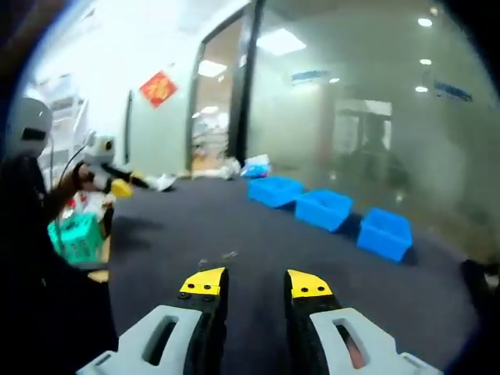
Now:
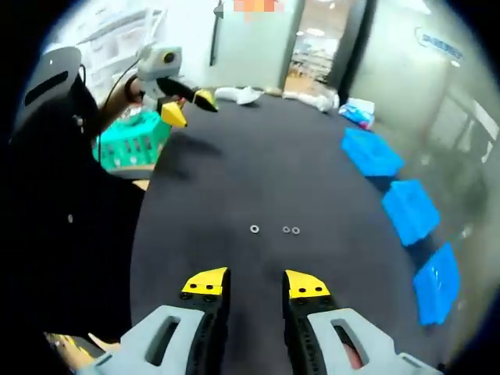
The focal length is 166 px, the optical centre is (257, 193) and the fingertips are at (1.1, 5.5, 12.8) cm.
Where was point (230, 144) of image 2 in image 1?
[166, 218]
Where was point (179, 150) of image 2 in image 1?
[126, 229]
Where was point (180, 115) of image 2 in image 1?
[127, 188]
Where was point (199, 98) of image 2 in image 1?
[134, 179]
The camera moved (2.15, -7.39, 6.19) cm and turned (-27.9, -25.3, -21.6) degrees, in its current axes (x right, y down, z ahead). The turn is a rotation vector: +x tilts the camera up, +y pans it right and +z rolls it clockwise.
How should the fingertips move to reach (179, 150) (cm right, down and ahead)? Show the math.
Same point in image 1: (126, 229)
Lens distortion: too large to triangulate
Estimated depth ≈ 26.6 cm
Right of the camera ≈ -14.0 cm
Down from the camera ≈ -7.7 cm
From the fingertips = (right, down, depth) − fingertips = (-14.0, -7.7, 26.6) − (1.1, 5.5, 12.8) = (-15.1, -13.2, 13.8) cm
Between the fingers? no
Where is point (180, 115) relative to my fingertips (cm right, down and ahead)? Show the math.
Same point in image 1: (127, 188)
Lens distortion: too large to triangulate
Estimated depth ≈ 19.4 cm
Right of the camera ≈ -10.7 cm
Down from the camera ≈ -10.9 cm
From the fingertips = (right, down, depth) − fingertips = (-10.7, -10.9, 19.4) − (1.1, 5.5, 12.8) = (-11.8, -16.4, 6.6) cm
Between the fingers? no
